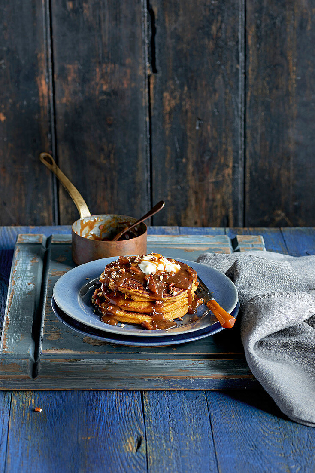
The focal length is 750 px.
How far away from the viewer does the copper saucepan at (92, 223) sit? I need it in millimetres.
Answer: It's 1092mm away.
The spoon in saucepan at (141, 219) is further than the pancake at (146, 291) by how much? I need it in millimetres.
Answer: Estimated 207mm.
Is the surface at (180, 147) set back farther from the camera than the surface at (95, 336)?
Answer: Yes
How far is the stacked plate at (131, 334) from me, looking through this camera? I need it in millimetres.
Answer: Approximately 818mm.
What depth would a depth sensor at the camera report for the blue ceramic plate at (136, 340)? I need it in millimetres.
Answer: Roughly 828mm from the viewpoint.
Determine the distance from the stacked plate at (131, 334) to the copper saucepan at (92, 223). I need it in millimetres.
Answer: 309mm
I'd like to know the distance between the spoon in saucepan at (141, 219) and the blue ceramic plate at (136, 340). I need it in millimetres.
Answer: Looks like 266mm.
